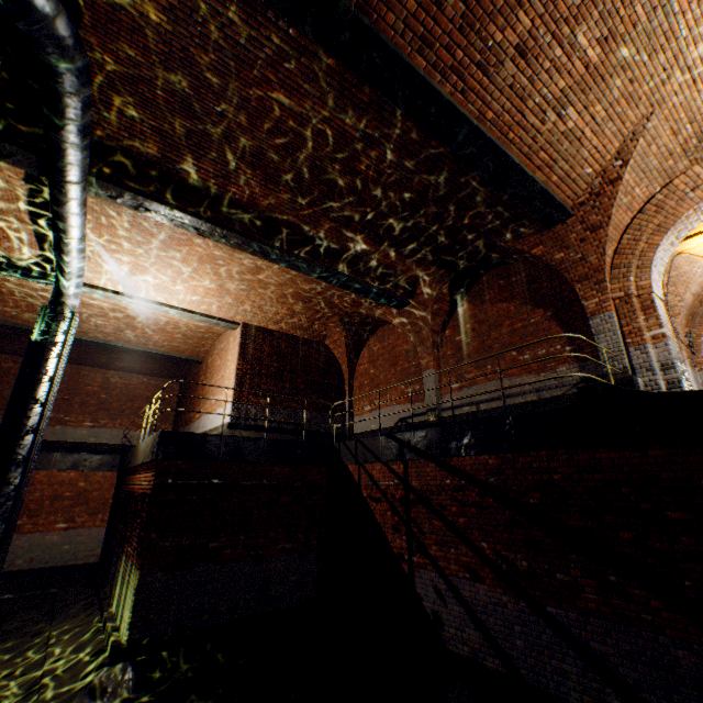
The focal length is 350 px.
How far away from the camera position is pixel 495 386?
9617 mm

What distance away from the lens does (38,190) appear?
7551 mm

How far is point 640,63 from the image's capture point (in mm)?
5359

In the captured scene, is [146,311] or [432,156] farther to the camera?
[146,311]

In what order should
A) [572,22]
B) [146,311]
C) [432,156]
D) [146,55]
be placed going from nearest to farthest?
[572,22], [146,55], [432,156], [146,311]

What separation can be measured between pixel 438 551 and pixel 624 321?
624cm

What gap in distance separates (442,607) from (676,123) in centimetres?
1006

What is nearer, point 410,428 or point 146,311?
point 410,428

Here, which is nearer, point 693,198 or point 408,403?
point 693,198

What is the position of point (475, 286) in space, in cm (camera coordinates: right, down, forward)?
(384, -203, 1091)

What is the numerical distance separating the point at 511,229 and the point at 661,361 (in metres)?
4.20

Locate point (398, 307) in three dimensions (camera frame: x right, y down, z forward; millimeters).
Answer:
(1555, -1482, 11711)

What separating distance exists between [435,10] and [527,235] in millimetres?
5259

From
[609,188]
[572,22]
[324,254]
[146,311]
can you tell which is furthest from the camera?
[146,311]

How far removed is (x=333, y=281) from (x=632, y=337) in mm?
7209

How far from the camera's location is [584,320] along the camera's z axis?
26.7 ft

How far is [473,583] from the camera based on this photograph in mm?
6641

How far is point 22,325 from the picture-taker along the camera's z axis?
1330 centimetres

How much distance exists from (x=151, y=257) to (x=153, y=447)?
17.2 feet

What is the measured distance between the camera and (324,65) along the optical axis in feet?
16.9

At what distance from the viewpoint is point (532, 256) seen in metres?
8.93

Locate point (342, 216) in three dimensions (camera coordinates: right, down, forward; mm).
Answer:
(-223, -3221, 8414)

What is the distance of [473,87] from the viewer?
17.8 ft
